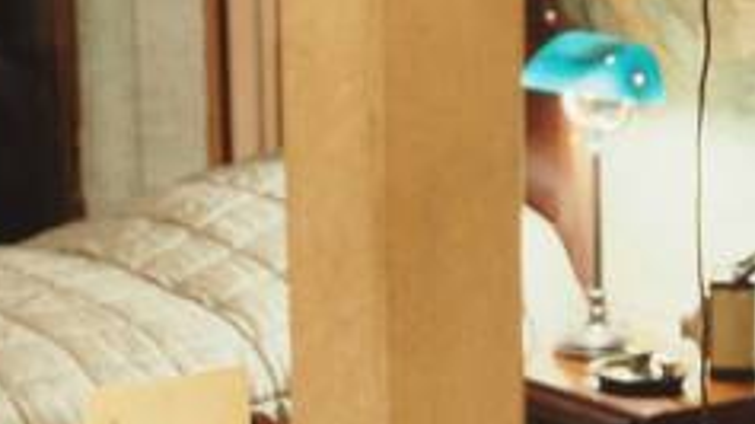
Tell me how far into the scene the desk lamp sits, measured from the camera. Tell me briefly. It's roughly 417 cm from the lens.
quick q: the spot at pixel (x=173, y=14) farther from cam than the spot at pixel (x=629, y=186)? Yes
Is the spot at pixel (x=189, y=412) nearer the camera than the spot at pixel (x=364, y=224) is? Yes
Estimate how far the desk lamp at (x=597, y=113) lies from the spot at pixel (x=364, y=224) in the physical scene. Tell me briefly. About 185 cm, straight-line.
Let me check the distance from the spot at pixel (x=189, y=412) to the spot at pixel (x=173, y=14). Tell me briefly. They're about 334 cm apart.
